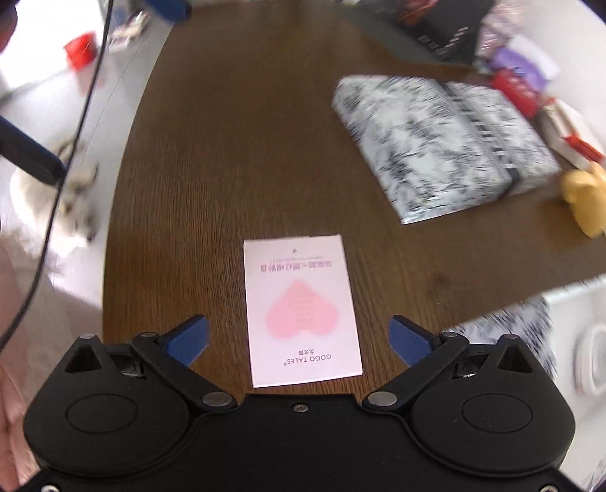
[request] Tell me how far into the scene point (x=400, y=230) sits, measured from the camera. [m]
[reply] approx. 0.216 m
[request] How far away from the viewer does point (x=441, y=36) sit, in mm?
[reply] approx. 345 mm
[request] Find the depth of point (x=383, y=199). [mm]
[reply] approx. 227 mm
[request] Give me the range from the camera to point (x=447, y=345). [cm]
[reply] approx. 7.5 cm
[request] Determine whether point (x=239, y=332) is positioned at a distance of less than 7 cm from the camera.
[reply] no
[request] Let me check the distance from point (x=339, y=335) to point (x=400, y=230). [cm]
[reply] approx. 9.9 cm
